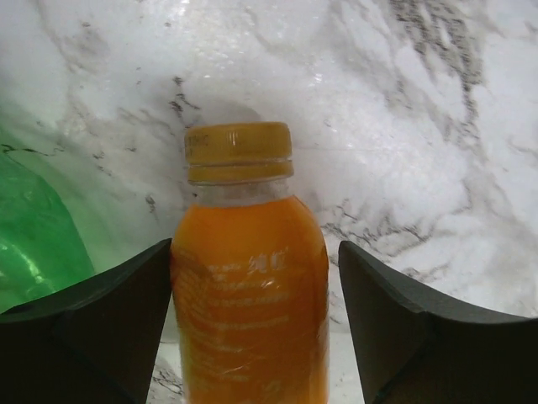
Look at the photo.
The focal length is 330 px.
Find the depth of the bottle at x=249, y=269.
10.2 centimeters or so.

